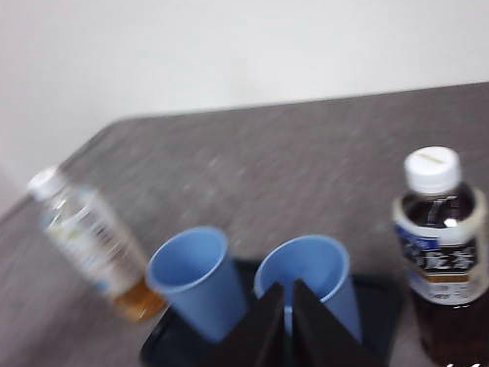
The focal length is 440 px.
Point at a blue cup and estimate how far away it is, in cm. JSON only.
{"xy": [191, 270], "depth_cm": 47.7}
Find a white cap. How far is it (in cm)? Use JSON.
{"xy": [431, 167], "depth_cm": 27.9}
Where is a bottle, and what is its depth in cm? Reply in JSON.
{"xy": [440, 216], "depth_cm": 28.4}
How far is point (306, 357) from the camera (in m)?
0.092
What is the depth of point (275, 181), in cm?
67.4
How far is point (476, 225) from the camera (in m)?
0.284
